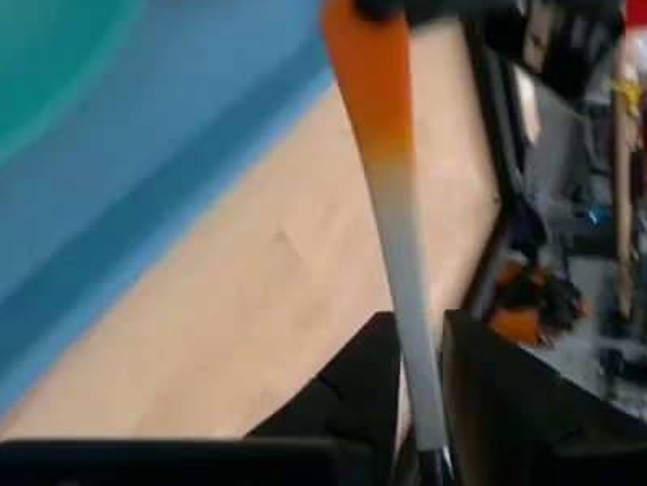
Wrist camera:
* **closer to viewer point [595, 411] vs point [175, 82]:** point [595, 411]
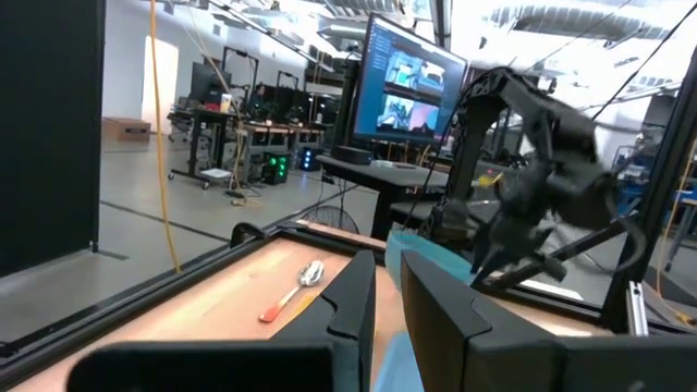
* **closer to viewer point [676, 47] vs point [353, 20]:** point [676, 47]
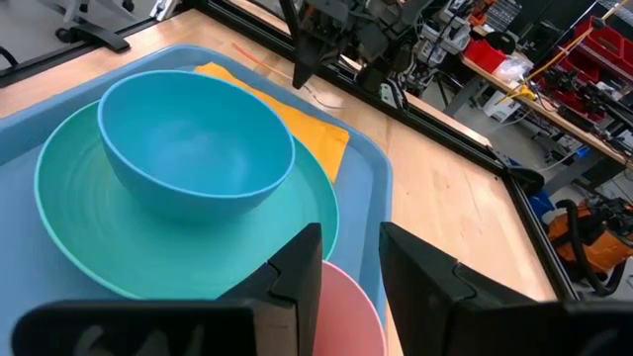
* **closer to viewer point [63, 142] vs point [491, 103]:** point [63, 142]
